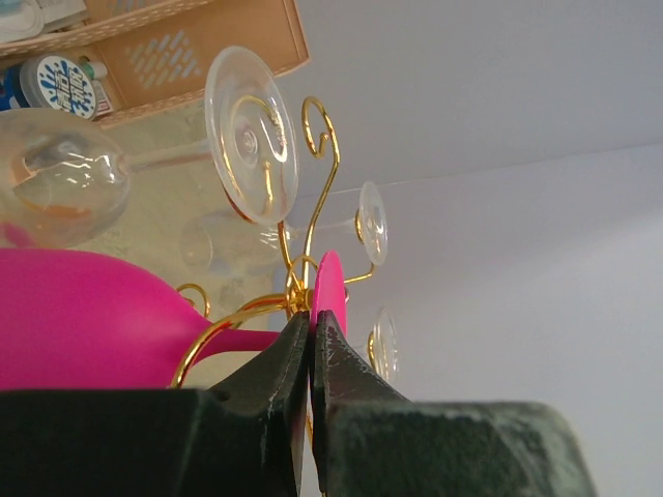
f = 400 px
depth reading for the spot at pixel (333, 215)	97.9 centimetres
depth reading for the spot at pixel (588, 244)	77.0 centimetres
depth reading for the spot at pixel (32, 75)	34.9 centimetres
depth reading for the spot at pixel (641, 156)	79.5 centimetres
depth reading for the spot at pixel (472, 197)	88.1 centimetres
depth reading for the spot at pixel (102, 38)	45.4 centimetres
